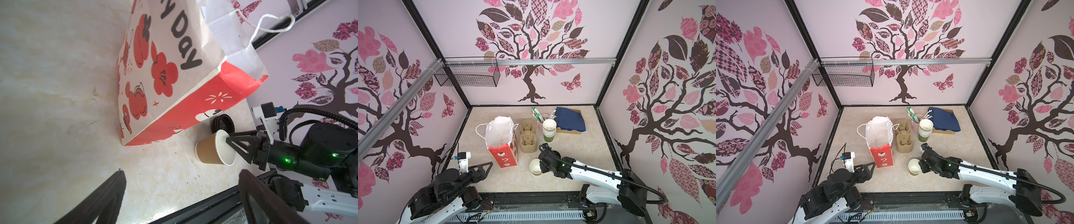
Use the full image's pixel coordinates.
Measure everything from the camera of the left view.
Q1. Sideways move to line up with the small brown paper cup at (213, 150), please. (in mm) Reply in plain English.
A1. Approximately 85 millimeters to the right.

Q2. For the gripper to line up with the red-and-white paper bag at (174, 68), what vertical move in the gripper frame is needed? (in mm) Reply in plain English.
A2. It's 66 millimeters up.

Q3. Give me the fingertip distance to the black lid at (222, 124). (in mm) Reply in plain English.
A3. 434 millimeters, roughly.

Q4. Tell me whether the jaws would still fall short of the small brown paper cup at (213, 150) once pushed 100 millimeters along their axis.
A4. yes

